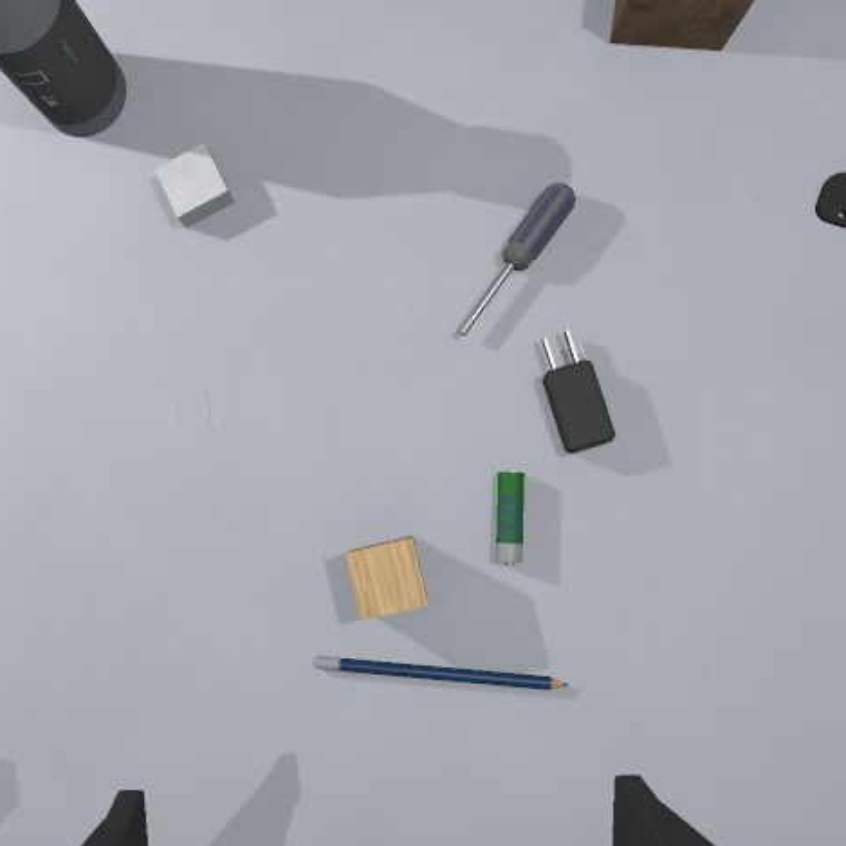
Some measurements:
forward gripper travel left to the pen at (439, 673): 246 millimetres
the charger at (578, 403) height off gripper centerline, wrist view: 79 millimetres up
range to the block at (193, 186) from gripper tips: 378 millimetres
